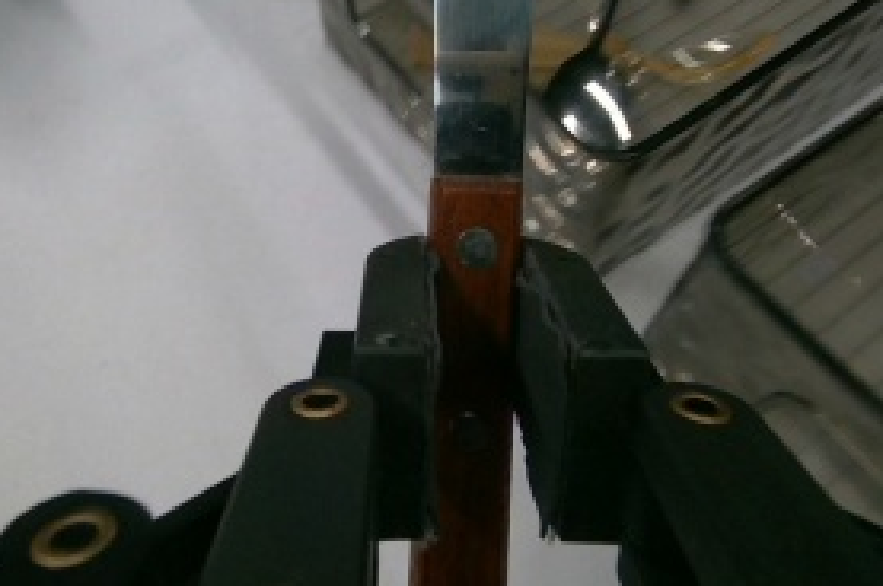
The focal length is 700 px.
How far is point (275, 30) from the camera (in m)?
0.29
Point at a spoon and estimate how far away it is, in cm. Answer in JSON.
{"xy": [588, 97], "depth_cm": 25.1}
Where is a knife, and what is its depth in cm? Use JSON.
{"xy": [470, 552], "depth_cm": 9.0}
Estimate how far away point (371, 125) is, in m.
0.26
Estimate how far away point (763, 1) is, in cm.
27.6
